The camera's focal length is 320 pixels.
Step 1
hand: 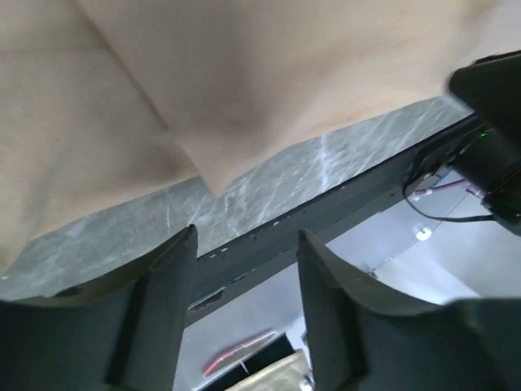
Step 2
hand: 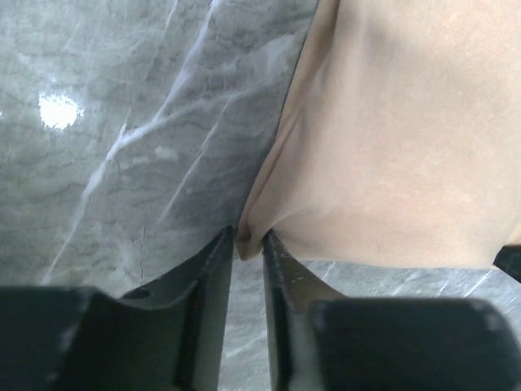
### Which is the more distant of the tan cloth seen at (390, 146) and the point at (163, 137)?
tan cloth seen at (390, 146)

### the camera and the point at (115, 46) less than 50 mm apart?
no

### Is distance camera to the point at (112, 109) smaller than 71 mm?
no

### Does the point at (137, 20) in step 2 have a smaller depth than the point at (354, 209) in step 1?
yes

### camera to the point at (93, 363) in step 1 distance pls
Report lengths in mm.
63

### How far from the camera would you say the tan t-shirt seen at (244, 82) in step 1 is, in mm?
148

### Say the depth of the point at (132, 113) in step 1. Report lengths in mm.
130

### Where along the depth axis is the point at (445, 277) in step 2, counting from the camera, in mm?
240

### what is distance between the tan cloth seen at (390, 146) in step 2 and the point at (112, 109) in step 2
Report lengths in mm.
122

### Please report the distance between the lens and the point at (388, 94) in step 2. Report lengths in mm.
139

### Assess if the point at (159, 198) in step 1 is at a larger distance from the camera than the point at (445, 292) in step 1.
no

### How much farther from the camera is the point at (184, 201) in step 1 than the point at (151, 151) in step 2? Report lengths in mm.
74

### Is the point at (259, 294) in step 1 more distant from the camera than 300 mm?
yes

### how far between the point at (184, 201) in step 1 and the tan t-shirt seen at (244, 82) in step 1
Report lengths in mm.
83

